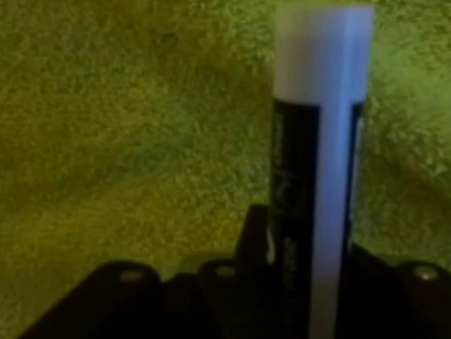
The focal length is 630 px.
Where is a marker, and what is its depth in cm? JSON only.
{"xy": [322, 32], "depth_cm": 11.5}
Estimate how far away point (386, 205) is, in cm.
17.6
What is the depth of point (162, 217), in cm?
19.7
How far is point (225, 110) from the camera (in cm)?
18.6
